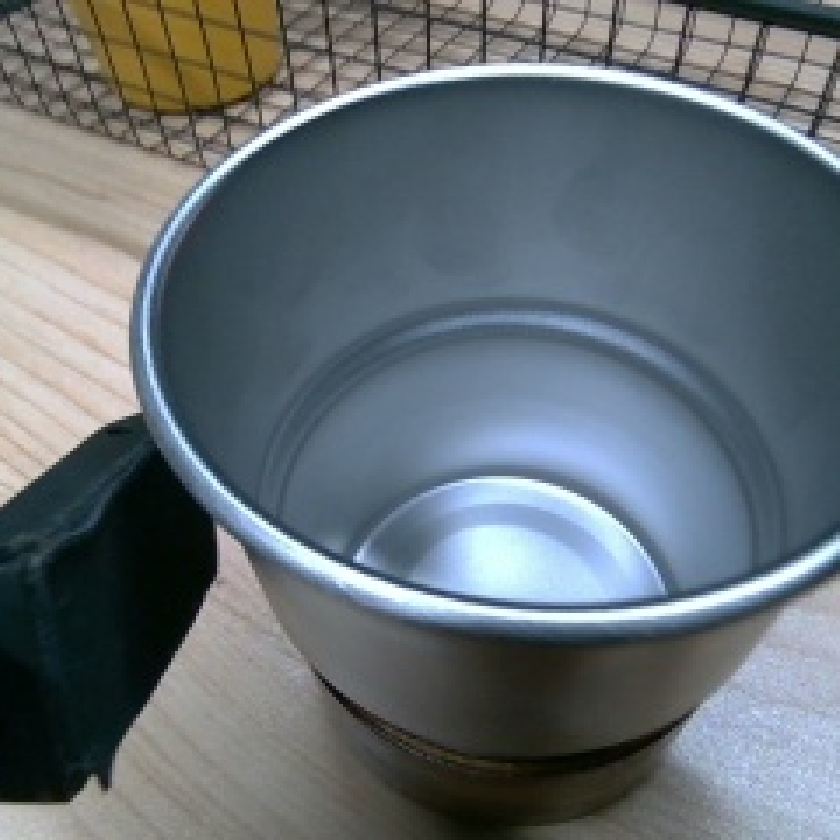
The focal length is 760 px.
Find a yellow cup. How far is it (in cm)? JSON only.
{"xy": [190, 50], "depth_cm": 23.3}
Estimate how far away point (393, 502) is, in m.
0.124
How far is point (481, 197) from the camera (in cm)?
9.9
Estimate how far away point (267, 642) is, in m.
0.138
